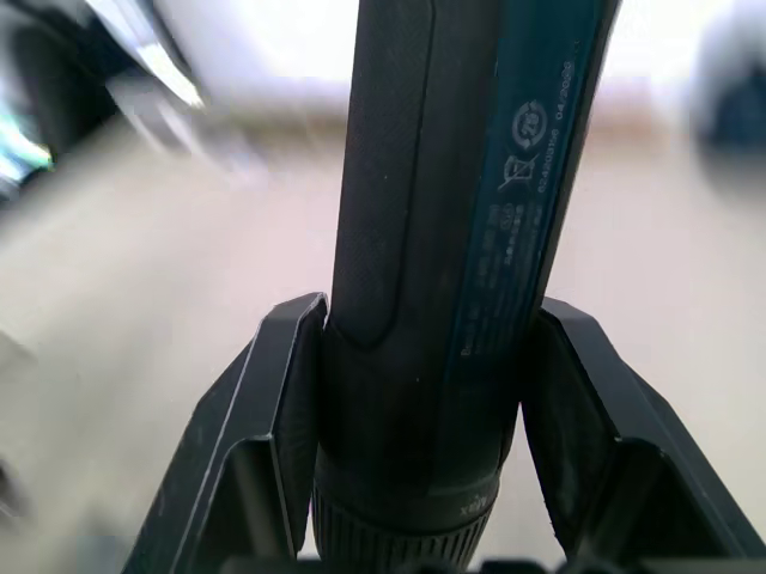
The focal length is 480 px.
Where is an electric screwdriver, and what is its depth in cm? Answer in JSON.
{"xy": [472, 90], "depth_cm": 5.7}
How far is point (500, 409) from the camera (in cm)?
7.6
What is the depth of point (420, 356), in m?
0.069
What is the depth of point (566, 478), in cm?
6.8
